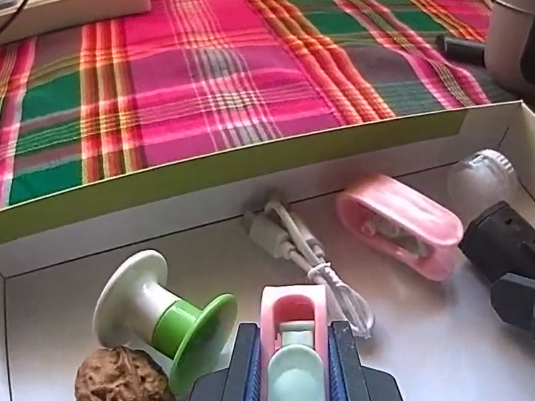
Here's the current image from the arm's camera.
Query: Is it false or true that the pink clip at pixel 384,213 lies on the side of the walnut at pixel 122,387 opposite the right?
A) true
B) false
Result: B
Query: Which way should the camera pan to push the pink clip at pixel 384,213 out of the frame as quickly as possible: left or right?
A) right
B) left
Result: B
